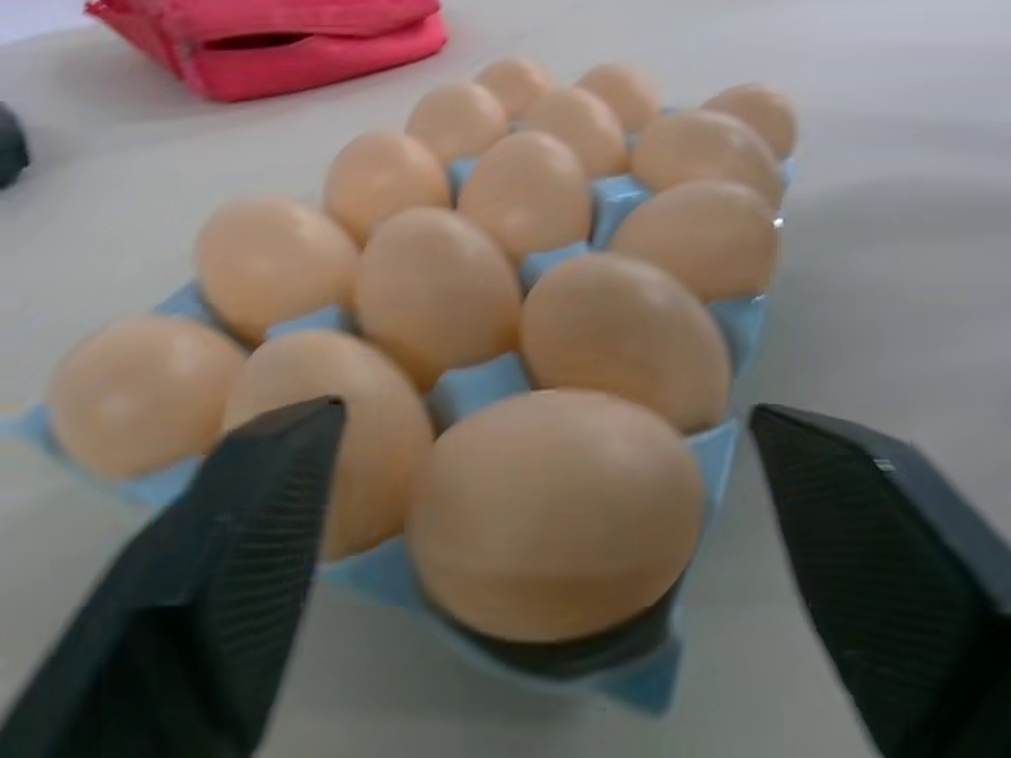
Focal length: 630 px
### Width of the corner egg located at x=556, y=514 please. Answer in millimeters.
43 mm

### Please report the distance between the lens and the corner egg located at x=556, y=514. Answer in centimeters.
8 cm

